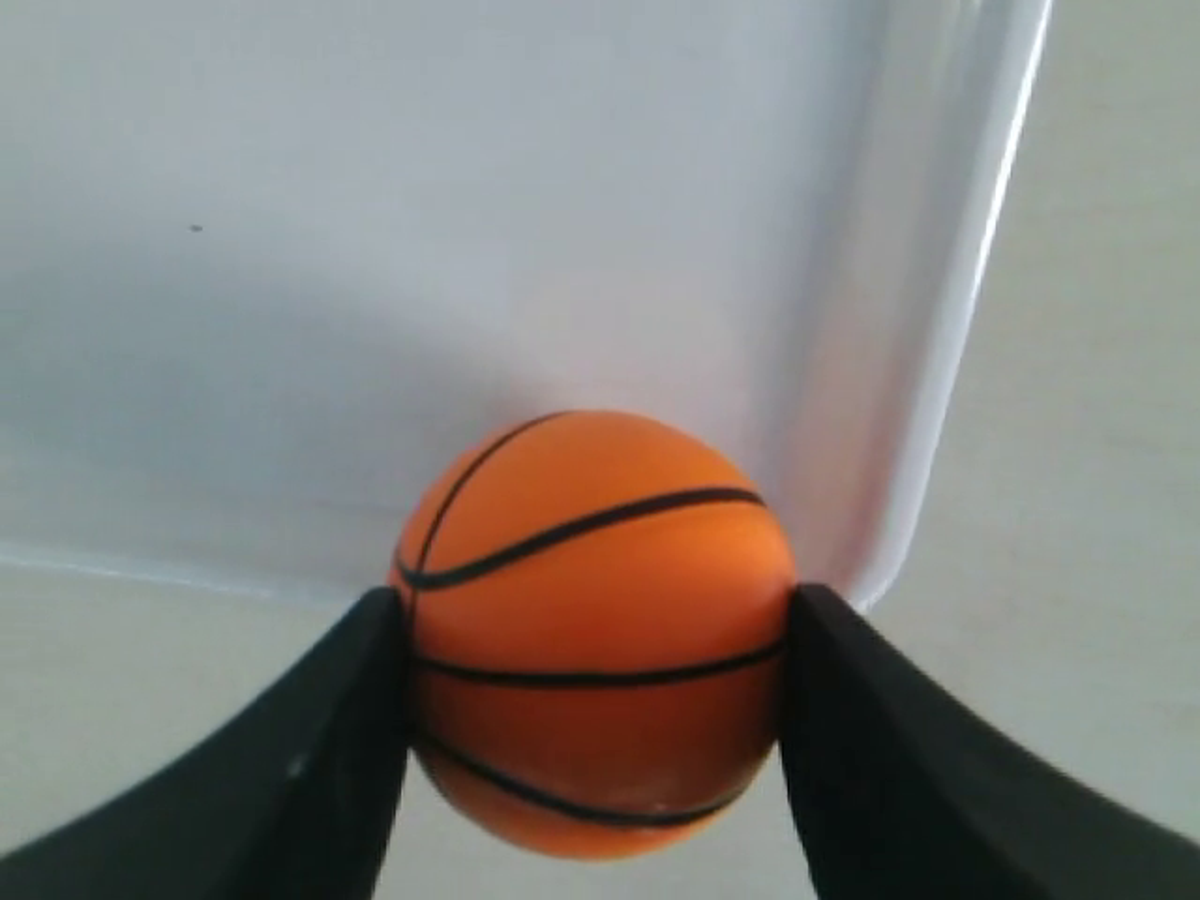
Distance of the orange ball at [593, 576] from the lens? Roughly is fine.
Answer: 10 cm
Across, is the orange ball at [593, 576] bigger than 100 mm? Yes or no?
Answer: No
